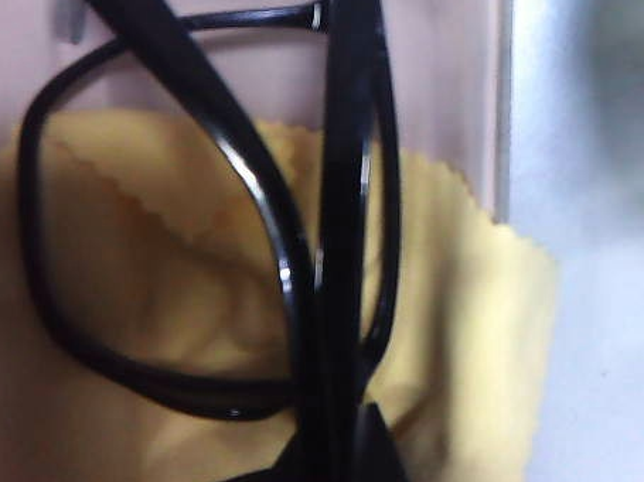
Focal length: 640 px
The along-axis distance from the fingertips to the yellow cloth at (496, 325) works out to 1.7 centimeters.
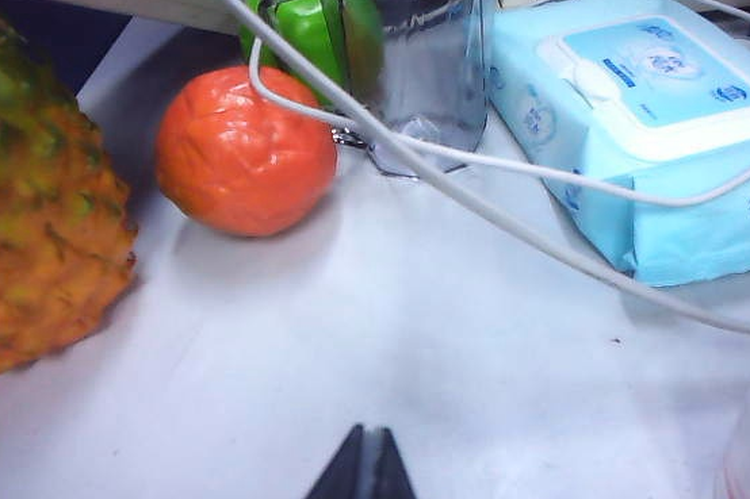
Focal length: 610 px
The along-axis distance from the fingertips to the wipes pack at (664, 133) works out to 17.8 centimeters.
